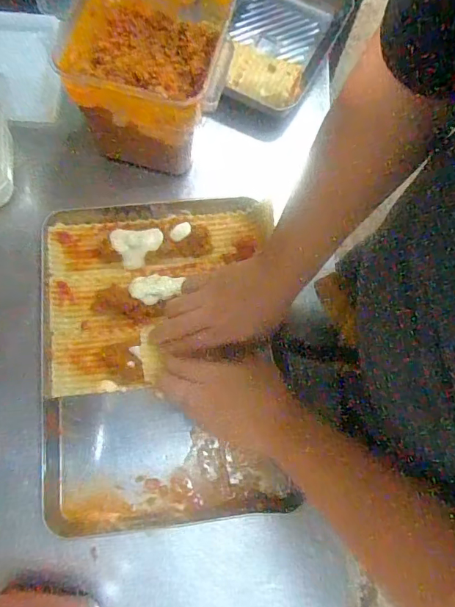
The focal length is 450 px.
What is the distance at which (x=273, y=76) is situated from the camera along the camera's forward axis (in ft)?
2.111

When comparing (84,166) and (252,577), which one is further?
(84,166)

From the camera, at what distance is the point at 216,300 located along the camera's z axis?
494mm

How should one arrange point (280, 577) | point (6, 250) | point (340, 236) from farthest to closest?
1. point (6, 250)
2. point (280, 577)
3. point (340, 236)

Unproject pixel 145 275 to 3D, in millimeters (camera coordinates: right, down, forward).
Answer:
(-108, -36, 584)

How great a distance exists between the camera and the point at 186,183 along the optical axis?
63.4 cm

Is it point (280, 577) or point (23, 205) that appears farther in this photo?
point (23, 205)

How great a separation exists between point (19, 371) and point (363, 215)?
0.467 m

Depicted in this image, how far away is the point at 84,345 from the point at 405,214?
390 mm

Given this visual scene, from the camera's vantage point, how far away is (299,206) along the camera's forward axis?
43.3 cm

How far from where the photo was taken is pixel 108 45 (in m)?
0.537

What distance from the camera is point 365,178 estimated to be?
0.397 meters

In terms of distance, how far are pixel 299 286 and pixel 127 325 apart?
9.26 inches

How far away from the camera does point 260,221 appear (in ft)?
2.049

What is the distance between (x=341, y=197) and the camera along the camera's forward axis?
41.0 centimetres

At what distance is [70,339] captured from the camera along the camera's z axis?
0.556 m

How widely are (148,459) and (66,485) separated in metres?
0.098

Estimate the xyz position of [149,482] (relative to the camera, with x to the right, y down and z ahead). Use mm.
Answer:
(-93, 210, 531)

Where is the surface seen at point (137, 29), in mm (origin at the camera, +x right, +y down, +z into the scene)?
(-111, -336, 540)

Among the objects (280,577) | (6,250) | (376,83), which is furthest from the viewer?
(6,250)

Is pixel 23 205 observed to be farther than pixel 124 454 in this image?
Yes

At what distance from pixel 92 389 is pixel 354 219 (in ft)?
1.176

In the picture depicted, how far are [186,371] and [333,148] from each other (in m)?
0.273
